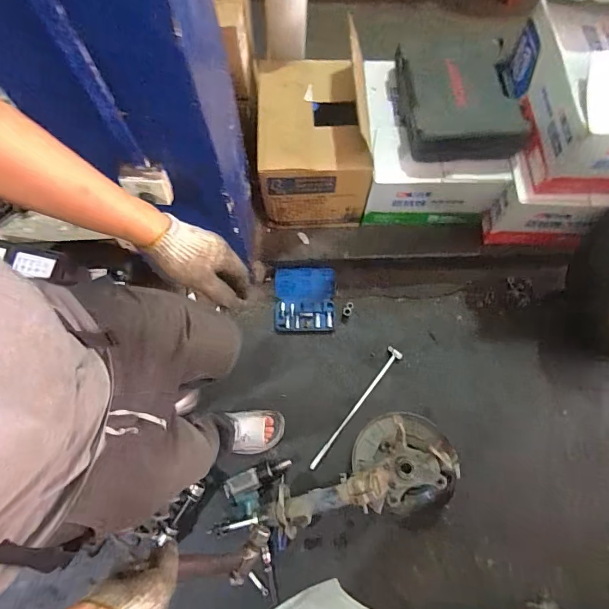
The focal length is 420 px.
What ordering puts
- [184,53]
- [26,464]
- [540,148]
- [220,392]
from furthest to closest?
[220,392]
[540,148]
[184,53]
[26,464]

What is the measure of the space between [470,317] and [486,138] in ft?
2.025

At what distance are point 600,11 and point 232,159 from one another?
106.3cm

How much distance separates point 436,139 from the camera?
126.0 cm

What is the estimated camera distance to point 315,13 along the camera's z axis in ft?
5.472

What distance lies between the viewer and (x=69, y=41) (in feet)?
1.933

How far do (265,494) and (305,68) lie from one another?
1.322 m

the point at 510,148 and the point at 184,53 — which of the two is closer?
the point at 184,53

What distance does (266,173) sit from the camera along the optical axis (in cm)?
115.5

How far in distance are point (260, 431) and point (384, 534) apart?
49.2cm

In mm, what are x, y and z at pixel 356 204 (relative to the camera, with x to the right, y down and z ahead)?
(164, -316, 1314)

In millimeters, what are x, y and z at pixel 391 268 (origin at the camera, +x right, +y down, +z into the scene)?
(313, -128, 1490)

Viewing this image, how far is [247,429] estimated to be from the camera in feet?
4.196

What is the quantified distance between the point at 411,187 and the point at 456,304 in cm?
49.6

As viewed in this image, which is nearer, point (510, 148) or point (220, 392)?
point (510, 148)

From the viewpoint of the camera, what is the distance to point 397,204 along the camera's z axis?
1.335 metres

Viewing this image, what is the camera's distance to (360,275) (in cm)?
148.8

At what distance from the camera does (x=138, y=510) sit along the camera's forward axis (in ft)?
2.030

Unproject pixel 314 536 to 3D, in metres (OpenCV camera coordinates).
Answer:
(0.030, 0.727, 1.307)

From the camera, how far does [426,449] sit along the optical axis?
121.0 centimetres

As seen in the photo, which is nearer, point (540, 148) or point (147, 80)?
point (147, 80)

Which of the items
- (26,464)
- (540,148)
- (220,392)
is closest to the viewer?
(26,464)

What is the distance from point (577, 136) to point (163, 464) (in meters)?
1.208
